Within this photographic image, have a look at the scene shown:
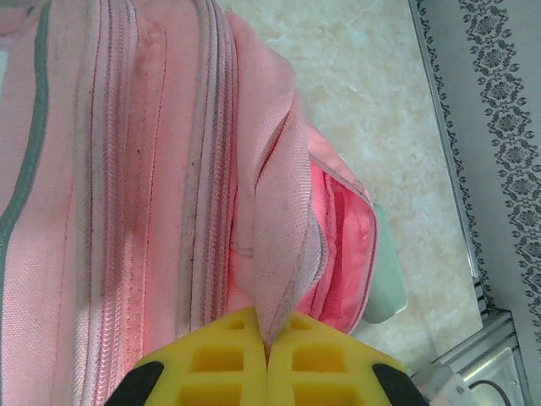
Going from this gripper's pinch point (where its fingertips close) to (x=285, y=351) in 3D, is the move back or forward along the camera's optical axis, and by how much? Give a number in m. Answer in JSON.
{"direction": "back", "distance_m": 0.025}

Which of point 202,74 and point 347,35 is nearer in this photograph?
point 202,74

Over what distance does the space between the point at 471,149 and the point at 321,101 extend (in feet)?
1.195

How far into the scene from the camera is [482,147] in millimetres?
647

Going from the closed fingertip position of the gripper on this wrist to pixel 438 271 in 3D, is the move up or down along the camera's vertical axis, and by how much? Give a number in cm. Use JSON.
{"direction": "down", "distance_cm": 8.5}

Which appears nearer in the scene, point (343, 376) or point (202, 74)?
point (343, 376)

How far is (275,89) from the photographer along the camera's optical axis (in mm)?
104

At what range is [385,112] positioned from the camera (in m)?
0.571

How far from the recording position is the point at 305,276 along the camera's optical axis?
8.2 centimetres

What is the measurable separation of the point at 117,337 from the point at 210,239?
4.9 centimetres

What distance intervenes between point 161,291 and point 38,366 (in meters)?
0.046

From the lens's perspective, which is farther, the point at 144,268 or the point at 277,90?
the point at 144,268

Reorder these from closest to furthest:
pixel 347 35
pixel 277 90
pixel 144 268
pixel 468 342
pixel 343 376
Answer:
1. pixel 343 376
2. pixel 277 90
3. pixel 144 268
4. pixel 347 35
5. pixel 468 342

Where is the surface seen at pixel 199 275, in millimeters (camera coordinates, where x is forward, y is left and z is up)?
(112, 22, -23)

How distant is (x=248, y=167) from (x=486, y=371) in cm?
76.1

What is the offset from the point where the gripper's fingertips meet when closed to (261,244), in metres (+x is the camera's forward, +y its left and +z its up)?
(-0.006, 0.002, 0.024)

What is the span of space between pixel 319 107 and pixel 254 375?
0.495 m

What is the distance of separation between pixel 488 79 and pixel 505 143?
0.399ft

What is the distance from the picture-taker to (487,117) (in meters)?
0.626

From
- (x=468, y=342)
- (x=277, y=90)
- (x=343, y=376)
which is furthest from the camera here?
(x=468, y=342)

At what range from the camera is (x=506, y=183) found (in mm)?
623

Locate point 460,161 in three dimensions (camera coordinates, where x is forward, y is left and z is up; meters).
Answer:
(0.692, -0.410, 0.094)

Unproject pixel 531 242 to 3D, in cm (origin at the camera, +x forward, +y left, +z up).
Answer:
(61.0, -49.4, -6.8)

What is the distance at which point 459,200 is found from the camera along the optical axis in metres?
0.653

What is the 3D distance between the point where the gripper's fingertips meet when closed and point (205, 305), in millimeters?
27

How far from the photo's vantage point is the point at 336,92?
0.528m

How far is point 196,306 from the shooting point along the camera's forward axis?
113 millimetres
